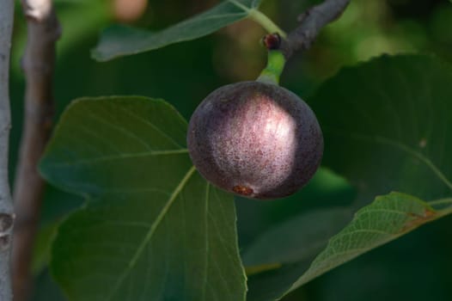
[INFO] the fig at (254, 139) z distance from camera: 37.1 centimetres
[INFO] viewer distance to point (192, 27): 43.4 centimetres
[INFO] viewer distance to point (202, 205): 43.9 centimetres
